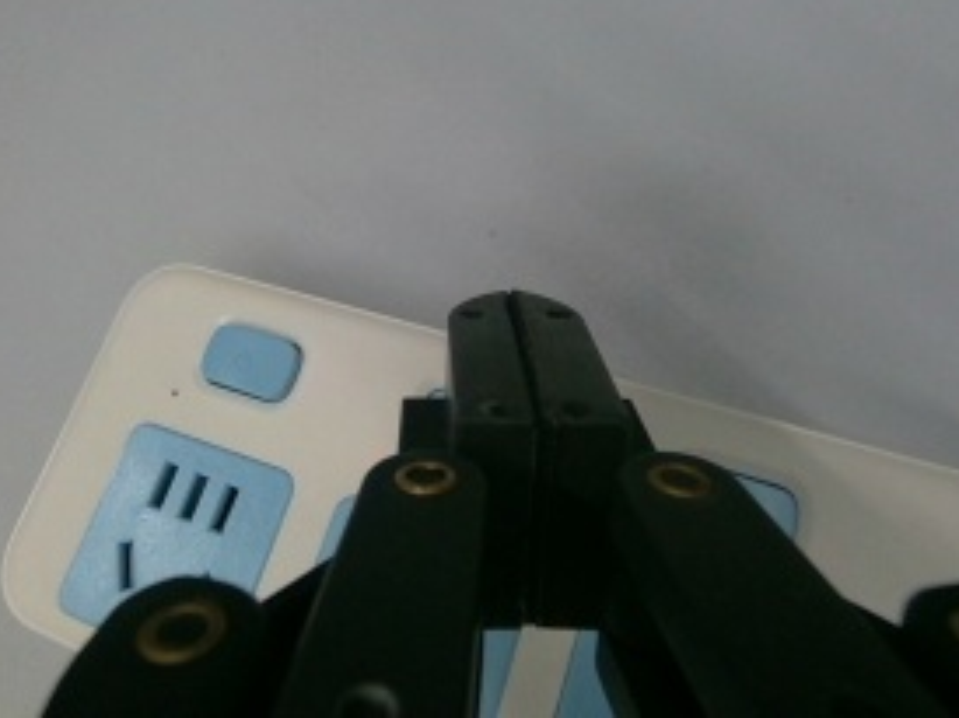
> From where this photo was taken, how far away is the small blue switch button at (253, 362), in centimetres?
13.8cm
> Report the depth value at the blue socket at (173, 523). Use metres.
0.130m
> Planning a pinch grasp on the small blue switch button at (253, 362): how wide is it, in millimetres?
12mm
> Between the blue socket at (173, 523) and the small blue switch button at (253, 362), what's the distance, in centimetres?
3.1cm
